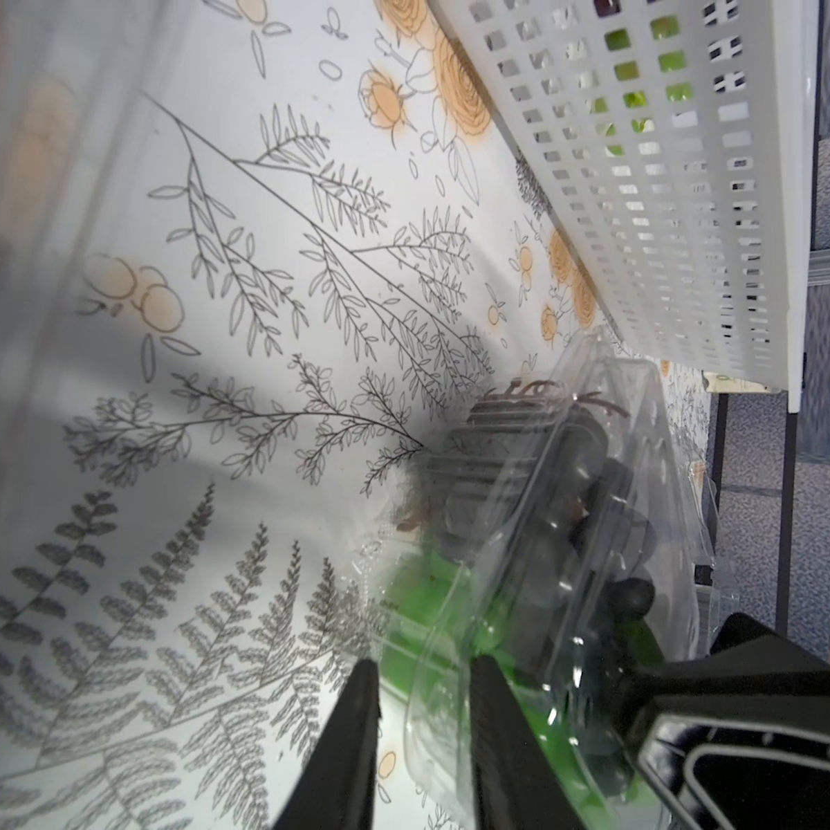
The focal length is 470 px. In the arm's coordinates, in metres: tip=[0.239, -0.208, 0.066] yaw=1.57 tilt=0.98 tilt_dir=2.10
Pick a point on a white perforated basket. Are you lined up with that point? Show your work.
White perforated basket: at (653, 99)
Where the gripper would land if lowered vertically: (270, 608)
Error right in the picture ≈ 0.098 m
Error up in the picture ≈ 0.145 m
Picture right, in the arm's axes = (cos(yaw), sin(yaw)) = (cos(1.57), sin(1.57)) = (0.001, 1.000)
Picture up, in the arm's axes = (-sin(yaw), cos(yaw)) = (-1.000, 0.001)
Move = error right * picture right + error up * picture up = 0.098 * (0.001, 1.000) + 0.145 * (-1.000, 0.001) = (-0.145, 0.098) m
Target = tip + move = (0.239, -0.208) + (-0.145, 0.098) = (0.094, -0.110) m
Length of the move = sqrt((-0.145)^2 + 0.098^2) = 0.175 m
Lined up (within 0.02 m)? 0.175 >= 0.02, so no
